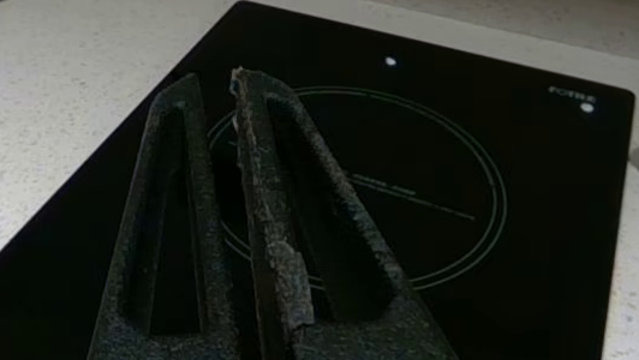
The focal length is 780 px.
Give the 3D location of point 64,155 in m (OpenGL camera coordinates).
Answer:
(-0.164, 0.015, -0.477)

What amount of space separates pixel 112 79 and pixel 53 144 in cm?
7.9

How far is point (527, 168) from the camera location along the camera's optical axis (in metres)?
0.504

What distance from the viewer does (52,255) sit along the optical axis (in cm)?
41.2

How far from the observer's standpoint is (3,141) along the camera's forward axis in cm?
48.2

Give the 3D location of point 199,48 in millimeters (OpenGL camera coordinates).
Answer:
(-92, 99, -575)

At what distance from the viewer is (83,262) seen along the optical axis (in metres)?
0.411

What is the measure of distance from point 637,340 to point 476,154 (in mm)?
142

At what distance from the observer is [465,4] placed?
62.5 centimetres

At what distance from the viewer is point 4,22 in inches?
23.26

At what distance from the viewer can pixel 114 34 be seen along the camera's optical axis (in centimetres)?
58.5

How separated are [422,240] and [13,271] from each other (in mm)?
225

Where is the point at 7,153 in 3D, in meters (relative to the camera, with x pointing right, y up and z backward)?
(-0.202, 0.016, -0.475)

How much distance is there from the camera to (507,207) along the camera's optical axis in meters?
0.477

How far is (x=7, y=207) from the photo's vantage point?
1.439 feet

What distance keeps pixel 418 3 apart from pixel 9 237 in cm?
37.4
